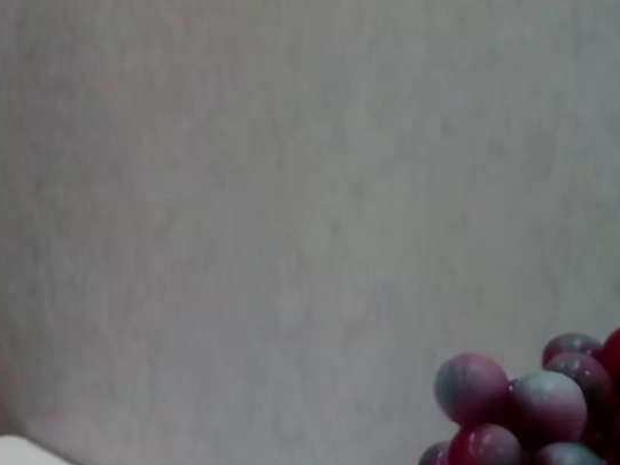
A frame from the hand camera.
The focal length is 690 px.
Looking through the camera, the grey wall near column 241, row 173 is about 68.7 cm away.
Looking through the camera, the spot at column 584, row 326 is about 52.0 cm away.
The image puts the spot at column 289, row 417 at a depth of 67.7 cm.
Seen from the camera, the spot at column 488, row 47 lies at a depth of 54.7 cm.
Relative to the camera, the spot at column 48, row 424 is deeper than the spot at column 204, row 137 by 18.4 cm.
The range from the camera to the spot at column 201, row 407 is 74.0 cm.
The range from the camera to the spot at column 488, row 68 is 54.8 cm.
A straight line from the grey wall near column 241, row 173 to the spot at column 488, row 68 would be 26.1 cm long.
